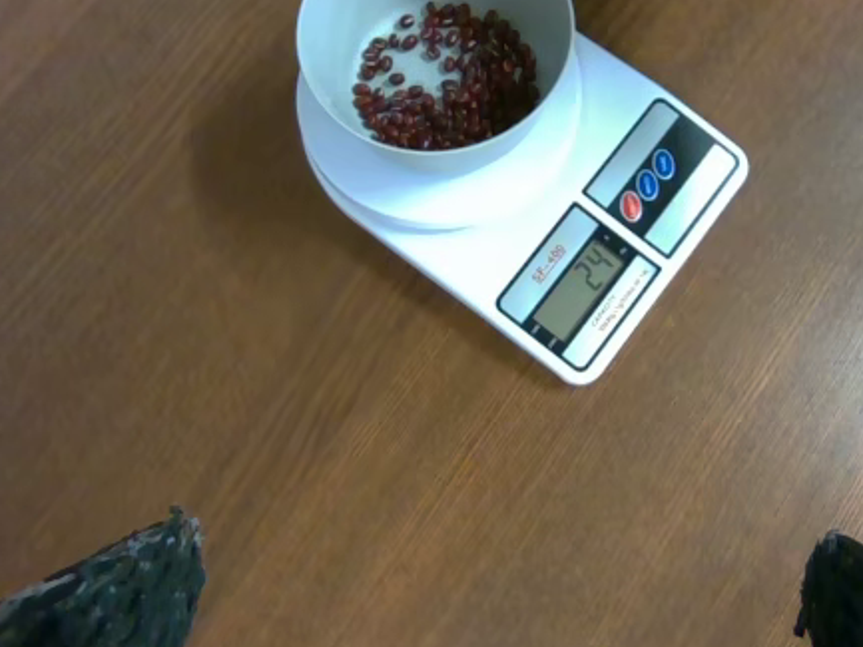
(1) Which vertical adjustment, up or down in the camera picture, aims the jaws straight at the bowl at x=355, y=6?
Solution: up
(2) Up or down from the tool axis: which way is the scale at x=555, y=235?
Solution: down
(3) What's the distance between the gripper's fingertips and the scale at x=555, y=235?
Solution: 0.245 m
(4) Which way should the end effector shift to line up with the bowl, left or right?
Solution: left
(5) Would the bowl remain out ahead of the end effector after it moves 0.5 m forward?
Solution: no
